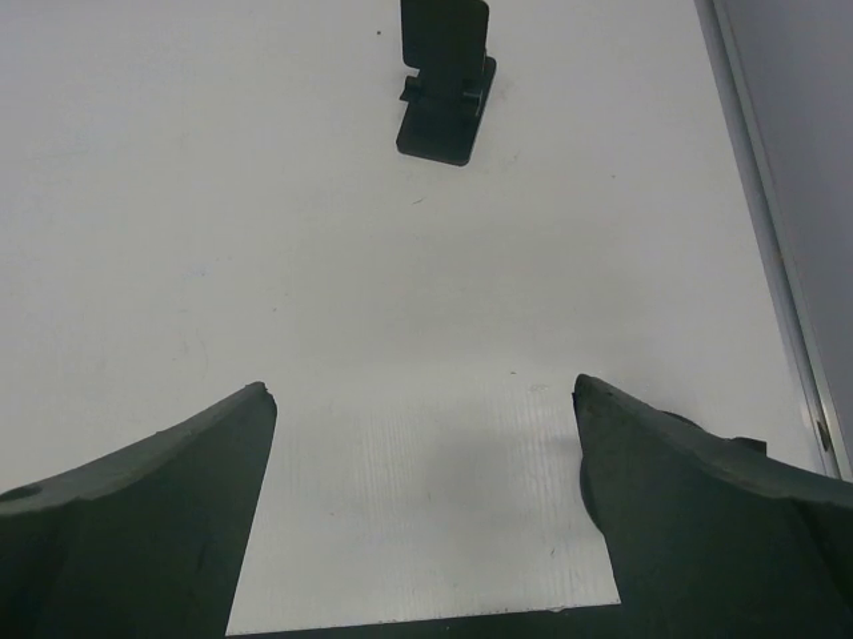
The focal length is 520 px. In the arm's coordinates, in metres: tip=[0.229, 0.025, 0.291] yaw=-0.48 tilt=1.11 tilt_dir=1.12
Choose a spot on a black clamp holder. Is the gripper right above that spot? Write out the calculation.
Black clamp holder: at (445, 32)
Going straight down, the gripper lands at: (452, 427)
Gap right in the picture ≈ 0.003 m
Gap up in the picture ≈ 0.291 m
Picture right, in the arm's axes = (cos(yaw), sin(yaw)) = (cos(-0.48), sin(-0.48)) = (0.887, -0.462)
Picture up, in the arm's axes = (-sin(yaw), cos(yaw)) = (0.462, 0.887)
Move = gap right · picture right + gap up · picture up = 0.003 · (0.887, -0.462) + 0.291 · (0.462, 0.887) = (0.137, 0.257) m
Target = tip + move = (0.229, 0.025) + (0.137, 0.257) = (0.366, 0.282) m
Distance to move = √(0.137² + 0.257²) = 0.291 m
Lined up (within 0.02 m)? 0.291 ≥ 0.02, so no
